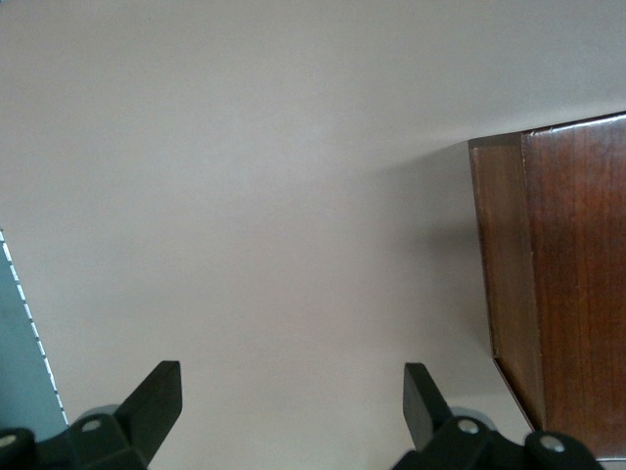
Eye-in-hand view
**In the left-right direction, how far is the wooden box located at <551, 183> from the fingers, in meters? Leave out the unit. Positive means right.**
+0.222

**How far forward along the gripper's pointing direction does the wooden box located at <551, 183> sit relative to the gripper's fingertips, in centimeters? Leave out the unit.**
18.5

